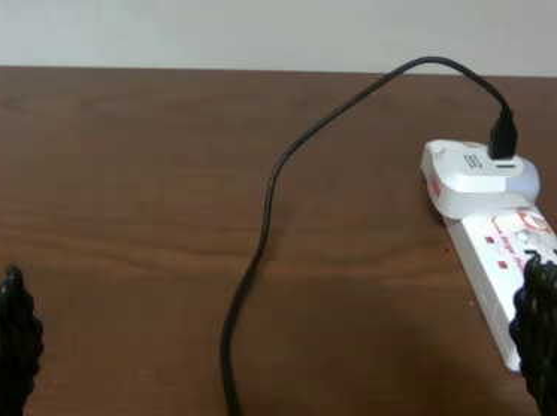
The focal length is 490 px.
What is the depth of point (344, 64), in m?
0.61
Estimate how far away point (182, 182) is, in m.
0.41
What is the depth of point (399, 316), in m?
0.29
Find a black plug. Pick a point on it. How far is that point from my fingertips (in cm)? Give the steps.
Where the fingertips would meet: pixel (266, 323), depth: about 9.5 cm
Black plug: pixel (502, 146), depth: about 33.5 cm
Forward = object depth - fingertip depth = 33.5 - 9.5 = 24.0 cm
Right of the fingertips: about 16.3 cm
Down from the fingertips: about -3.4 cm
Straight-line distance = sqrt(forward^2 + right^2 + down^2) = sqrt(24.0^2 + 16.3^2 + (-3.4)^2) = 29.2 cm
